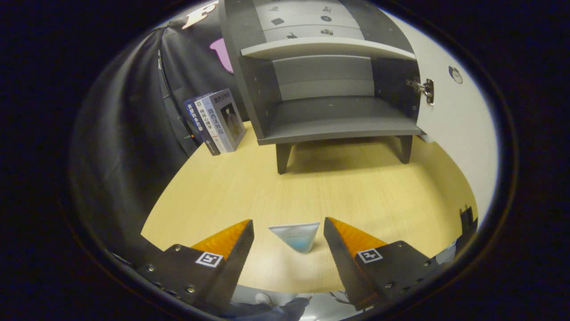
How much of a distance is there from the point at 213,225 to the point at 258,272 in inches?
5.84

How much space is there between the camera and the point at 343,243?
89mm

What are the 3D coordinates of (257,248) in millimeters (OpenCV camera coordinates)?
(-51, 158, 205)

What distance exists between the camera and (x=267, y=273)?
6.43 inches

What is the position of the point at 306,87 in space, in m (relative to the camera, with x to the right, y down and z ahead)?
(0.059, -0.290, 0.404)

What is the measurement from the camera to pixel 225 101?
438mm

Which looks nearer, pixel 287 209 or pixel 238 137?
pixel 287 209

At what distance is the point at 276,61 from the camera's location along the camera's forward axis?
340 mm

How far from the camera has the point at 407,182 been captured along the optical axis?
0.791 feet

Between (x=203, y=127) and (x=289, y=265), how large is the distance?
487mm

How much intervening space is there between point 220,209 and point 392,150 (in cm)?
47.3

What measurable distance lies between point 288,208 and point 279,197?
3.6 cm

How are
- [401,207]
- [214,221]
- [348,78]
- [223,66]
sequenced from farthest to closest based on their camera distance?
1. [223,66]
2. [348,78]
3. [214,221]
4. [401,207]

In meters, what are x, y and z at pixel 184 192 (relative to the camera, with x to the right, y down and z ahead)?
(-0.324, 0.093, 0.367)

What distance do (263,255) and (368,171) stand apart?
289 millimetres

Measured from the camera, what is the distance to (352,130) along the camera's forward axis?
0.720 ft

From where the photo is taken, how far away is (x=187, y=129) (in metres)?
0.67

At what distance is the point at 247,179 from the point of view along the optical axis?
360 mm

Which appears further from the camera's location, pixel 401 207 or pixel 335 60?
pixel 335 60

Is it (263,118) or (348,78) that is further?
(348,78)

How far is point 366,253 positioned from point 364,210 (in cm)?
18.3

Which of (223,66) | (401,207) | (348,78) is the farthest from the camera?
(223,66)

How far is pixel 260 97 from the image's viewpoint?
24.0 cm
